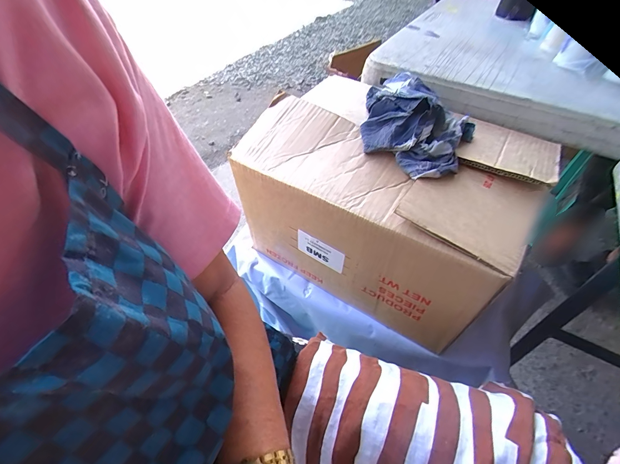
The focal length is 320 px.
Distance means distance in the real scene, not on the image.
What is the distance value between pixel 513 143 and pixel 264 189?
334 millimetres

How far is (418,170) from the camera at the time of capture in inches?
14.75

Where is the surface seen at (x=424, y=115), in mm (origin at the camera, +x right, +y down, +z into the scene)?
(132, -134, 372)

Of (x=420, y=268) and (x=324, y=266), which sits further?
(x=324, y=266)

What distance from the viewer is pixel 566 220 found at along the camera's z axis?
3.911 ft

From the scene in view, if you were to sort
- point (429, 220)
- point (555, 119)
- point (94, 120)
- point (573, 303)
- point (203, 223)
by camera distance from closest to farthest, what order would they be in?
point (94, 120)
point (203, 223)
point (429, 220)
point (555, 119)
point (573, 303)

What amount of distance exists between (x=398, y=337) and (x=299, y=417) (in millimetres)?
246

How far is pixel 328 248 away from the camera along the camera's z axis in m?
0.439

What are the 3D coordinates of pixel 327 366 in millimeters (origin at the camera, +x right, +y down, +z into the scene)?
(17, 131, 314)

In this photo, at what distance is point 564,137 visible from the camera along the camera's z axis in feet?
1.452

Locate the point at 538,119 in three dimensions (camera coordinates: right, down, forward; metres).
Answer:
(0.321, -0.158, 0.453)

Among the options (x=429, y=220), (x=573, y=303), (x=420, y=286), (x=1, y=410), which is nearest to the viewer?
(x=1, y=410)

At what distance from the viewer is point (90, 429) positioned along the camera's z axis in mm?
130

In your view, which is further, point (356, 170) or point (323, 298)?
point (323, 298)

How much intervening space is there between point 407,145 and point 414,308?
8.17 inches

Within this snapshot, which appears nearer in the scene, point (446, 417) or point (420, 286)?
point (446, 417)

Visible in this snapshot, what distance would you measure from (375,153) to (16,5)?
0.343 metres

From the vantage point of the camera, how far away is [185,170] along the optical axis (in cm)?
21.6

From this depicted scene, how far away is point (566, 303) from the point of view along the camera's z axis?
0.511 m

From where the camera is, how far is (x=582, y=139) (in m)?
0.436

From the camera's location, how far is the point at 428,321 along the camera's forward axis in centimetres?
42.4

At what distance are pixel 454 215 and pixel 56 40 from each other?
0.335 m

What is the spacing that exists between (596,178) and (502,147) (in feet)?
2.270
